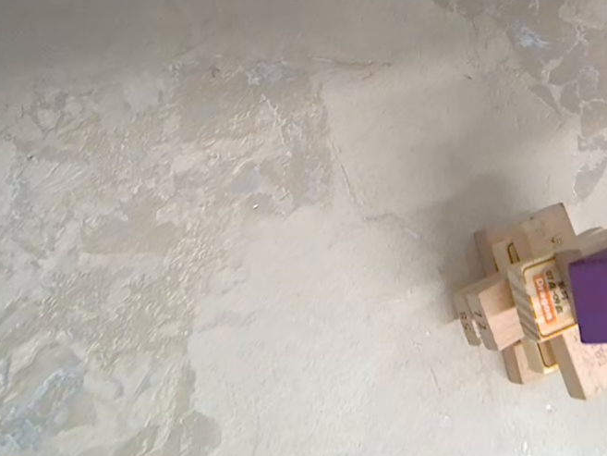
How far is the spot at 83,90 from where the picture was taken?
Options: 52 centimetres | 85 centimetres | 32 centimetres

32 centimetres

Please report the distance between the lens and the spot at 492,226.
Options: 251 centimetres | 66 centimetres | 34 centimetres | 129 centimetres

34 centimetres

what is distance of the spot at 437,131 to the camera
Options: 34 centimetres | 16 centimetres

34 centimetres

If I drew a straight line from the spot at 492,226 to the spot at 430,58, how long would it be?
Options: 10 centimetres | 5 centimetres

10 centimetres

